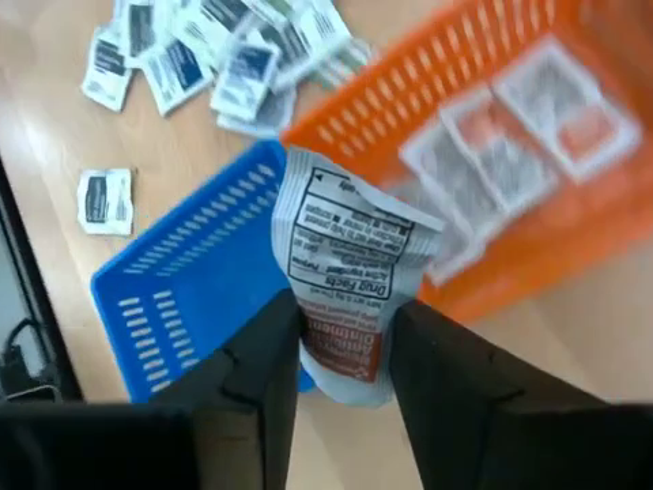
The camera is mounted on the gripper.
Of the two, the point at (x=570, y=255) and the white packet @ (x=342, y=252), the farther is the point at (x=570, y=255).
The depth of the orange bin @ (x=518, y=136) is 8 inches.
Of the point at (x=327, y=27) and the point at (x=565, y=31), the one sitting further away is the point at (x=327, y=27).
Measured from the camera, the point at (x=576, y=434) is 2 inches away.
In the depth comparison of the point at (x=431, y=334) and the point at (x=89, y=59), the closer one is the point at (x=431, y=334).
